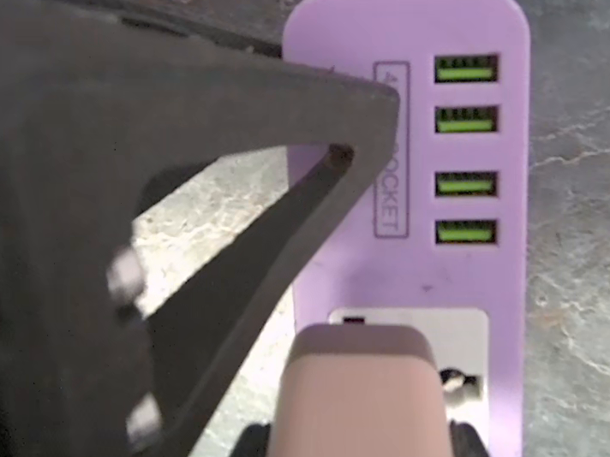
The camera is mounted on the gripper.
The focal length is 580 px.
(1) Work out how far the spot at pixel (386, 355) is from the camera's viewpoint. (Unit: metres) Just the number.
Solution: 0.098
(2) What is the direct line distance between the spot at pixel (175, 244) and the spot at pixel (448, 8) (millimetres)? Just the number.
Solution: 92
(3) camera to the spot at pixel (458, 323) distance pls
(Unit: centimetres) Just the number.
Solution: 12.3
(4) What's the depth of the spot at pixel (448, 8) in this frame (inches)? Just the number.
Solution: 4.1
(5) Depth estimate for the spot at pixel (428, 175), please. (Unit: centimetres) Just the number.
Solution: 11.5
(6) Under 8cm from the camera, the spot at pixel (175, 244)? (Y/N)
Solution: N
